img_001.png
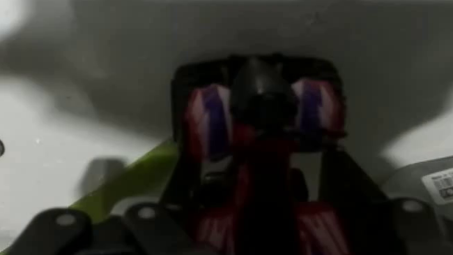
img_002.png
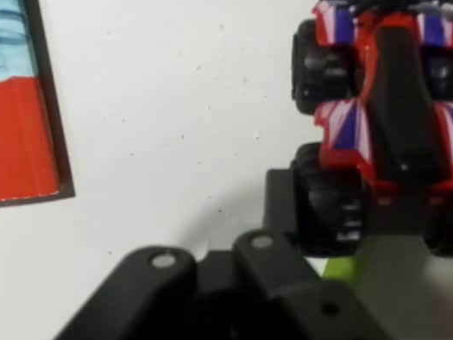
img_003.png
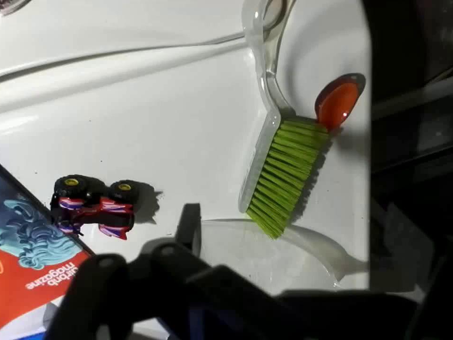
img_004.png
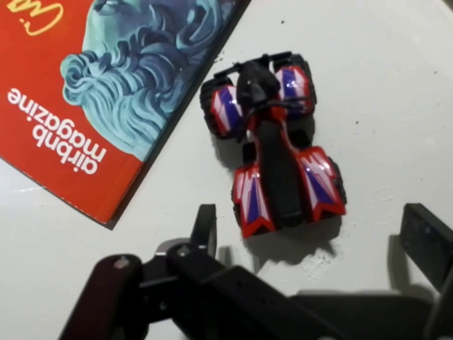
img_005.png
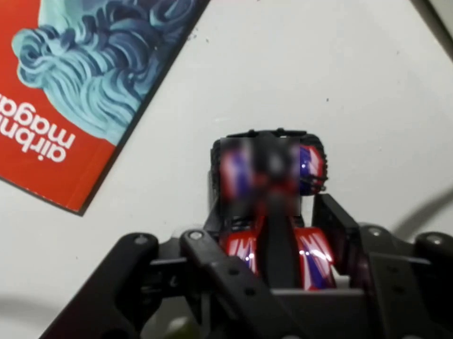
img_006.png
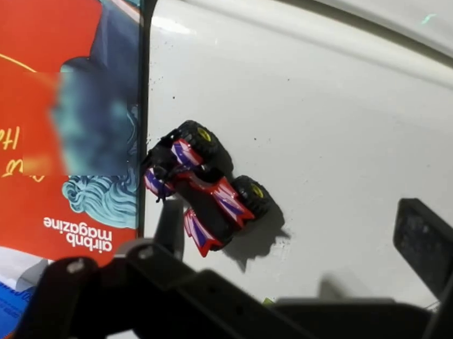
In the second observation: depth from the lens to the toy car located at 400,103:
149 mm
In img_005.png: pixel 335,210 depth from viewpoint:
148 mm
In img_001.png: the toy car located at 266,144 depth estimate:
147 mm
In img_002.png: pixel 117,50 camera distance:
218 mm
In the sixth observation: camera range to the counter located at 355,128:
249 mm
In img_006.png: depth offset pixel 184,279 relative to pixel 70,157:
-209 mm
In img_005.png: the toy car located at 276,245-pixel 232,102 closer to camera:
the toy car located at 276,245
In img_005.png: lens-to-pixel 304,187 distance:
153 mm
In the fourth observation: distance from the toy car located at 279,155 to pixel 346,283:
91 mm
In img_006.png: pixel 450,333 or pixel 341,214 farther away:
pixel 341,214
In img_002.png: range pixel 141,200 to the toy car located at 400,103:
121 mm
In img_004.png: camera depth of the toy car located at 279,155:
145 mm
